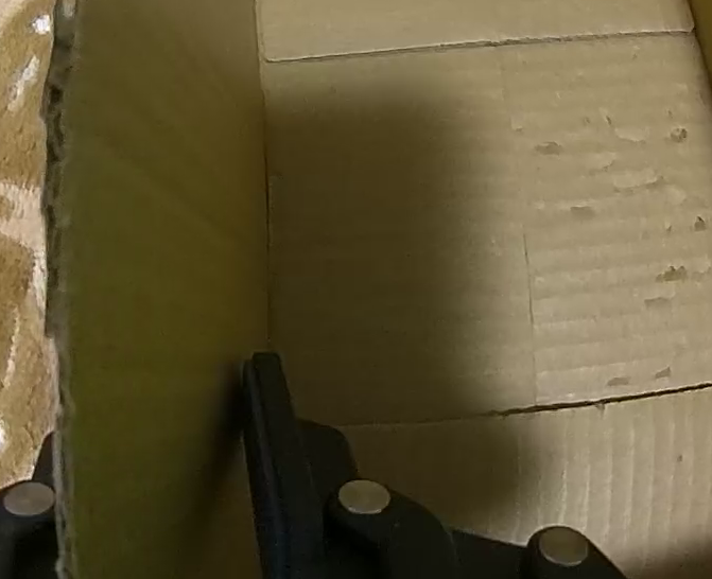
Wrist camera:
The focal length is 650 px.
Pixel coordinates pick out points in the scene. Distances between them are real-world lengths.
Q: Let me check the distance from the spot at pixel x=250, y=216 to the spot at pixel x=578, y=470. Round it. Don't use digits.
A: ten centimetres
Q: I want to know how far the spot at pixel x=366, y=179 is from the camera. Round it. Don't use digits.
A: seventeen centimetres
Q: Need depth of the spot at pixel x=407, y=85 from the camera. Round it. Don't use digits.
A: seventeen centimetres
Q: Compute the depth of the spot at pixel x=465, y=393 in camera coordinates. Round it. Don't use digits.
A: sixteen centimetres
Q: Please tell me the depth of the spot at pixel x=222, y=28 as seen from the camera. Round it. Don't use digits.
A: thirteen centimetres
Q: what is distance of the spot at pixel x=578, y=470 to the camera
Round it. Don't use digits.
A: fifteen centimetres
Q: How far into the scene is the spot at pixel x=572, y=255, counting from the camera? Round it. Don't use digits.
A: sixteen centimetres
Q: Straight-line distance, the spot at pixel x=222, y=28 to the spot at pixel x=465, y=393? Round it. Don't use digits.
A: ten centimetres
